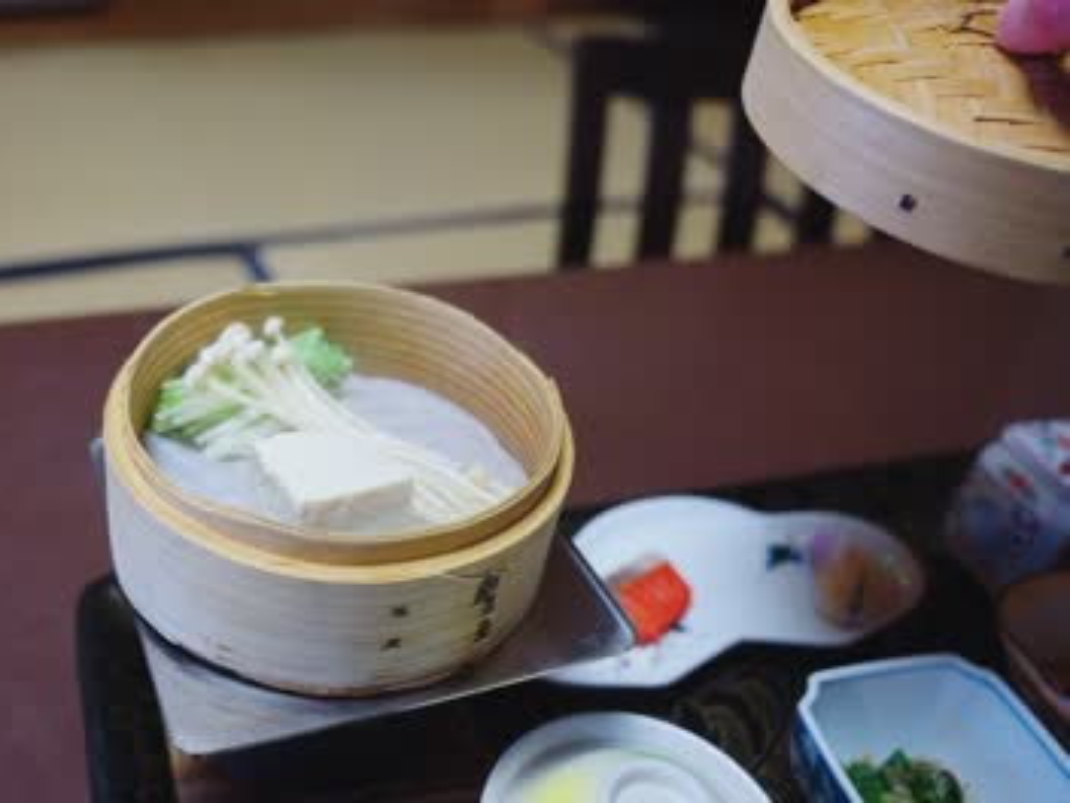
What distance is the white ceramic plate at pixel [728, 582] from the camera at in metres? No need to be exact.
0.81 meters

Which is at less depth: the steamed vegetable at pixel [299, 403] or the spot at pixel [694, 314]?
the steamed vegetable at pixel [299, 403]

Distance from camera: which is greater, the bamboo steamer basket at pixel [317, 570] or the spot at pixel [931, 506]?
the spot at pixel [931, 506]

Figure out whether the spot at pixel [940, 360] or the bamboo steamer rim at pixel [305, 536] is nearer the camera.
the bamboo steamer rim at pixel [305, 536]

